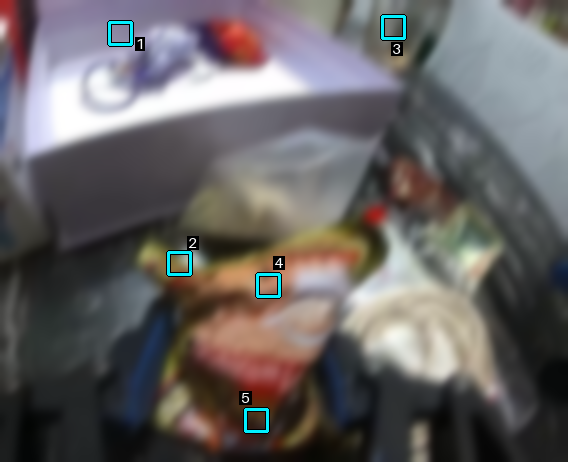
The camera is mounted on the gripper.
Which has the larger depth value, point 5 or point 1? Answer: Point 1.
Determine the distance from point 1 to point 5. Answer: 32.1 cm.
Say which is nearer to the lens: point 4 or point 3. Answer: Point 4.
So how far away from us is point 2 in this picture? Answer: 9.5 cm.
